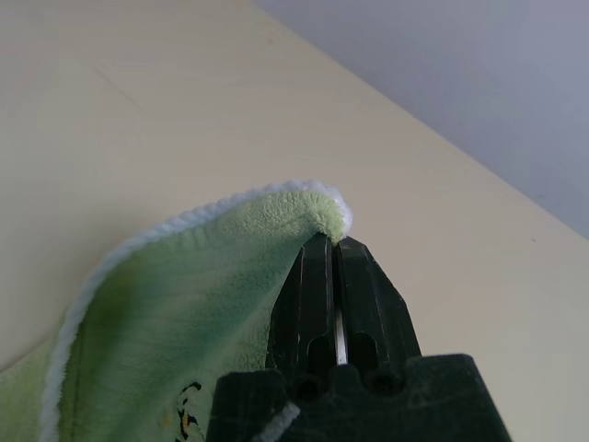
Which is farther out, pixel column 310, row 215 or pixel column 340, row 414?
pixel column 310, row 215
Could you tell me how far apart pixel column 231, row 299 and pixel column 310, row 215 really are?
5.1 cm
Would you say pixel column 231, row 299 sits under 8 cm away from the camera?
no
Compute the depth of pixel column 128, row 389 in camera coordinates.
17.8 cm
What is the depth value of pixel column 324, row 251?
11.1 cm
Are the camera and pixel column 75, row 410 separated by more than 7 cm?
yes
